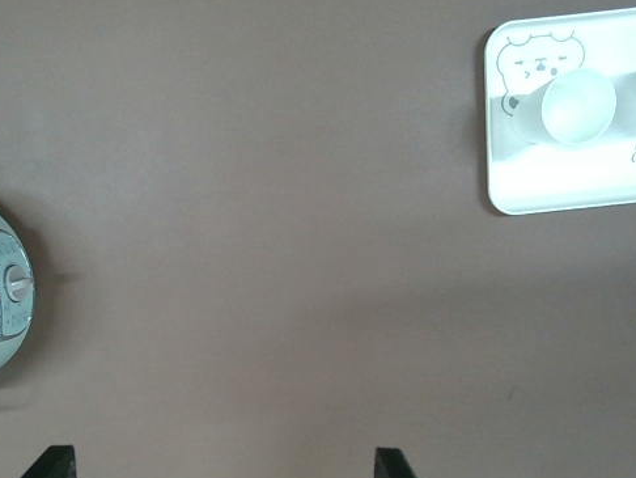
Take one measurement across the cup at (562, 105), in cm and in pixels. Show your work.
Actual span: about 7.3 cm
Edges: (551, 82), (581, 143)
Span in the image = sqrt((581 - 551)^2 + (143 - 82)^2) = 68 px
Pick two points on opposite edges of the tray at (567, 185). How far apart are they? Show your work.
Actual span: about 22.2 cm
Edges: (576, 15), (582, 207)
Span in the image = sqrt((582 - 576)^2 + (207 - 15)^2) = 192 px
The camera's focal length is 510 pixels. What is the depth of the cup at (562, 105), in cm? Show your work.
Distance from the camera = focal length * actual span / span in the image = 510 * 7.3 / 68 = 54.8 cm
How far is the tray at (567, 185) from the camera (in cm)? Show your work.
Distance from the camera = focal length * actual span / span in the image = 510 * 22.2 / 192 = 59.0 cm
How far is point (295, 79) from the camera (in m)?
0.59
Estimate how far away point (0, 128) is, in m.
0.60
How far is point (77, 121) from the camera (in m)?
0.60
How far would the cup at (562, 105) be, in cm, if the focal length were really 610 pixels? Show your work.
Distance from the camera = focal length * actual span / span in the image = 610 * 7.3 / 68 = 65.5 cm
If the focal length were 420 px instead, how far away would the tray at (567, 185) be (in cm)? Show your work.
Distance from the camera = focal length * actual span / span in the image = 420 * 22.2 / 192 = 48.6 cm
